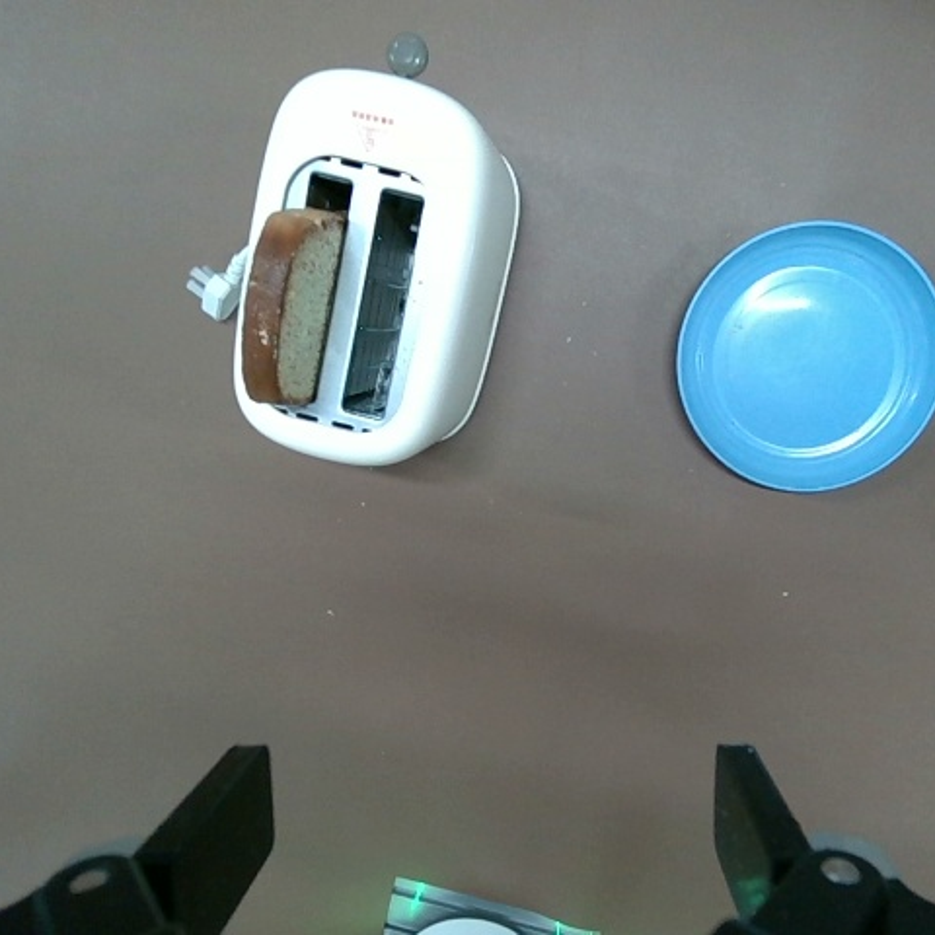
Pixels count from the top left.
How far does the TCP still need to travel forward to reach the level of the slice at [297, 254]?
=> 21.8 centimetres
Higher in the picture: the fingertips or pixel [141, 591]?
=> pixel [141, 591]
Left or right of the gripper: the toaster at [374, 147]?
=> left
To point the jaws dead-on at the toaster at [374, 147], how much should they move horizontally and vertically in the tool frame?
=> left by 8.3 centimetres, up by 22.0 centimetres
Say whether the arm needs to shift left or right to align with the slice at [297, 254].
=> left
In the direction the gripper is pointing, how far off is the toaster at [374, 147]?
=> 26.7 centimetres
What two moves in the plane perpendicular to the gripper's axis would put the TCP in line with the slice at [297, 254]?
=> left by 11.1 centimetres, up by 15.2 centimetres
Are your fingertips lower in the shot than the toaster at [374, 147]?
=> yes
